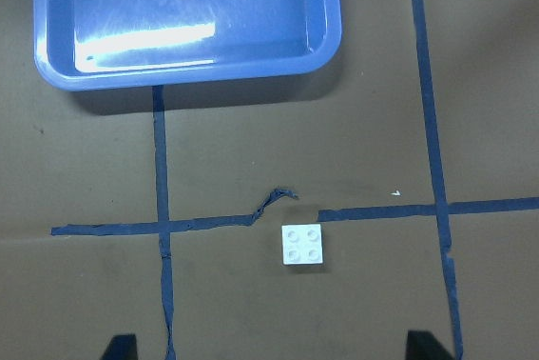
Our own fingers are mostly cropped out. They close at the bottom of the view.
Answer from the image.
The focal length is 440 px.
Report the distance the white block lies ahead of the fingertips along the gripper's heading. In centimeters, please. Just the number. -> 19.9
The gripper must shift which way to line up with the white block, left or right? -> right
